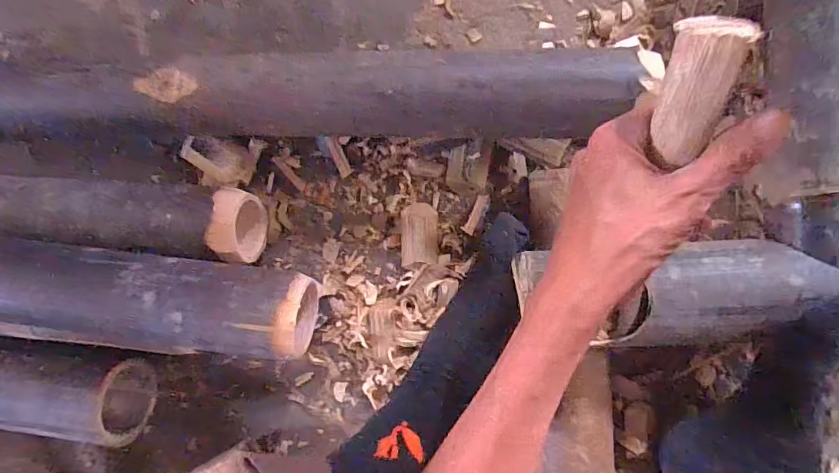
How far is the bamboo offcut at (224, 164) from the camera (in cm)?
46.2
